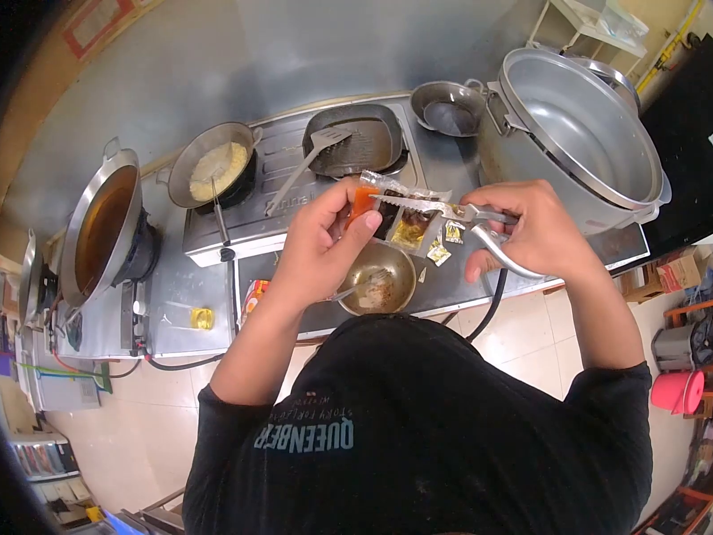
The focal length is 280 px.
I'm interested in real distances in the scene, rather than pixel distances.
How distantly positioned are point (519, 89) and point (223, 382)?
0.816 metres

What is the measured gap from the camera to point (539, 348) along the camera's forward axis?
1.378 meters

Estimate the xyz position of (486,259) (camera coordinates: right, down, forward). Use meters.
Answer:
(0.114, -0.007, 0.222)

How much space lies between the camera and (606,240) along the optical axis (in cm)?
64.0

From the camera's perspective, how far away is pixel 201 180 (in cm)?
65.7

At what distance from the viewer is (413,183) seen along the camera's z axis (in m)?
0.658

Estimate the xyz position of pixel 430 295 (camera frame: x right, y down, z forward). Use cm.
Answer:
(18.9, 7.1, 68.2)

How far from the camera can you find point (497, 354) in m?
1.534

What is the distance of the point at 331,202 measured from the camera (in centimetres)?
23.1

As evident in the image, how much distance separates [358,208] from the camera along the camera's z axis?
0.754ft

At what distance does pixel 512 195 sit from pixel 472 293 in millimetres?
512

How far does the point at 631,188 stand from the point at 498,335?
49.71 inches

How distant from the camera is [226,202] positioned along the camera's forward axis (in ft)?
2.275

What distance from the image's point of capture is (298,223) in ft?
0.773

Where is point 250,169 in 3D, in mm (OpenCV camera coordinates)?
(-308, -273, 705)
